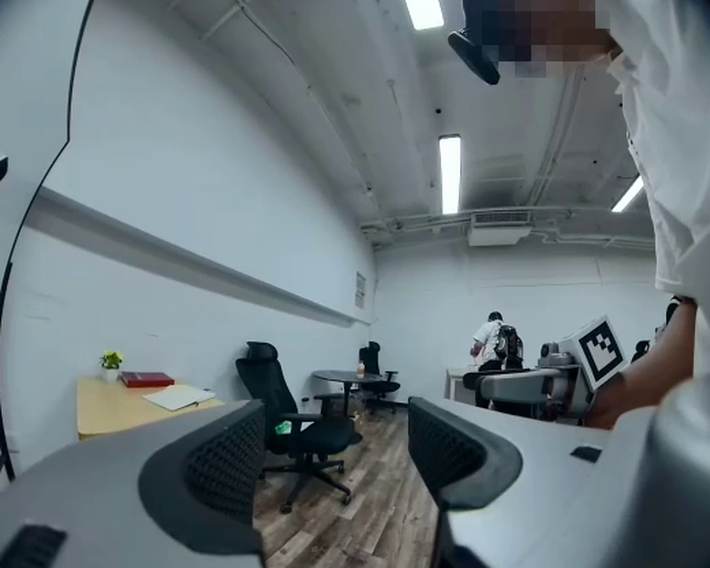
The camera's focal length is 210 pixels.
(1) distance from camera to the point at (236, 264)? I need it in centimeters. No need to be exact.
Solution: approximately 127 centimeters
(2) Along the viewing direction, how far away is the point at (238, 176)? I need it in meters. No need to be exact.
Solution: approximately 1.29 meters
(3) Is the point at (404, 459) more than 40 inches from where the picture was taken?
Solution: yes
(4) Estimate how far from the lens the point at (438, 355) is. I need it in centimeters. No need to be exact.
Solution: approximately 318 centimeters
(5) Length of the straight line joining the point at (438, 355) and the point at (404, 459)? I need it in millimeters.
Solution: approximately 1938 millimeters
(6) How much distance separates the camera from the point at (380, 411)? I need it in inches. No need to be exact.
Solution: approximately 119 inches
